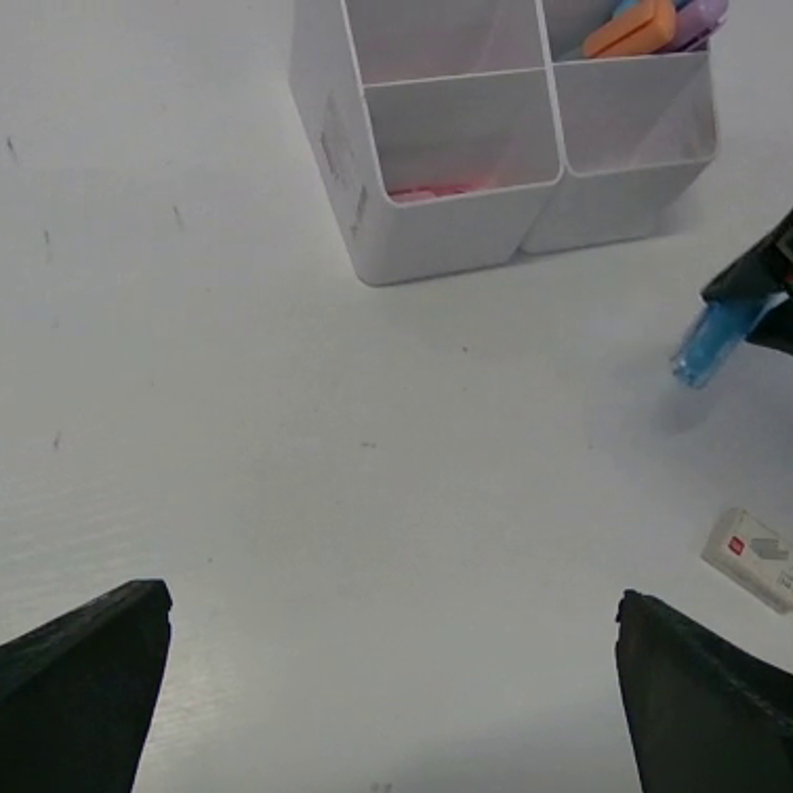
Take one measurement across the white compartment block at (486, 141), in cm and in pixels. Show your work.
Actual span ≈ 21.1 cm
Endpoints: (310, 141), (714, 141)
Span in pixels = 714 - 310 = 404 px
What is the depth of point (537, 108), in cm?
39.4
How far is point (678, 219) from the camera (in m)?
0.50
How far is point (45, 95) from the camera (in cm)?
41.8
